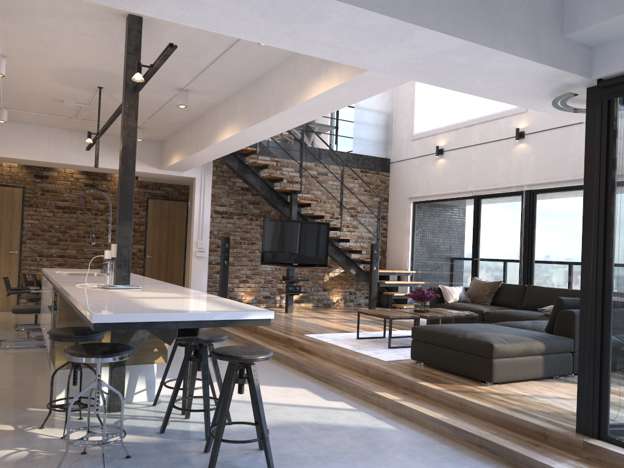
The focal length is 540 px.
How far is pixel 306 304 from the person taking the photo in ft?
32.5

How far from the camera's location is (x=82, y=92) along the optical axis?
5997 mm

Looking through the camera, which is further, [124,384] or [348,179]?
[348,179]

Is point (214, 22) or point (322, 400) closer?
point (214, 22)

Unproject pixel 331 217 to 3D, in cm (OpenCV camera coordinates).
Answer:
(36, -47, 1015)

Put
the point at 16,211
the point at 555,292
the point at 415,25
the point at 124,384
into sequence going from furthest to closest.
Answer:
the point at 16,211
the point at 555,292
the point at 124,384
the point at 415,25

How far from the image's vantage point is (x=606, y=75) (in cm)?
301

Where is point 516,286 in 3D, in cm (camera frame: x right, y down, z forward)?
(281, 60, 743)

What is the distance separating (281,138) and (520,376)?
5.46 metres

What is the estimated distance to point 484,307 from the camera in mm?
7169

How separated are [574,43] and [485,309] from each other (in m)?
4.54

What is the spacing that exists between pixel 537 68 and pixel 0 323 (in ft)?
25.3

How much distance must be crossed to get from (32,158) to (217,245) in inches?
120

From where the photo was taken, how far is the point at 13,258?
915cm

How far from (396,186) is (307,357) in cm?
571

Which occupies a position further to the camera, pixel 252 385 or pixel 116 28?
pixel 116 28

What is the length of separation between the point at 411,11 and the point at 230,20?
0.83 meters

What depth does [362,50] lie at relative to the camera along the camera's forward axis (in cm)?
280

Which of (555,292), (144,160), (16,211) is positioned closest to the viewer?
(555,292)

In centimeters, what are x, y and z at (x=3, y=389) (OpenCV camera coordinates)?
(-248, 118, 435)

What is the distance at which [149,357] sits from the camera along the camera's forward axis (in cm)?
417

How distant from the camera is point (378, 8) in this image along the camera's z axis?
2.36 metres

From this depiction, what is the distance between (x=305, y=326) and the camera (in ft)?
23.9
